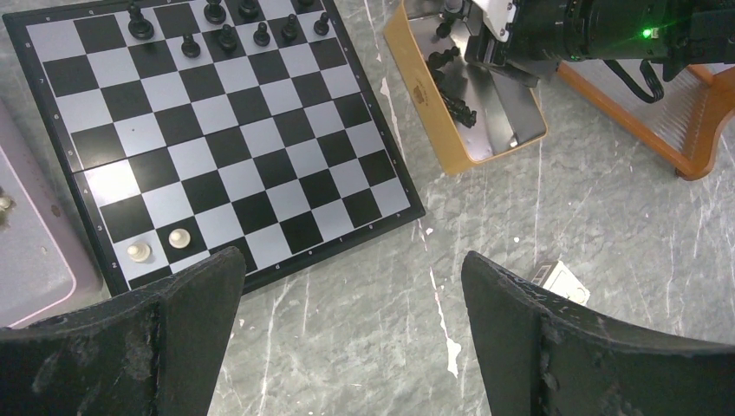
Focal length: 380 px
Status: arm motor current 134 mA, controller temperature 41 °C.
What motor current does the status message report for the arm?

134 mA

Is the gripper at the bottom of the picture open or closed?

The gripper is open, with a wide gap between its two dark fingers.

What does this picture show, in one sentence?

A top-down view of a checkered game board with dark and pale pieces on a grey marbled surface, with containers around it, dark gripper fingers in the foreground and another robot arm reaching into a container at the top right.

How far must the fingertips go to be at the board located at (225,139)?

9.3 inches

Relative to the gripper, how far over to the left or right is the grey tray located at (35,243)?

left: 10.0 inches

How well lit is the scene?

Brightly and fairly evenly lit

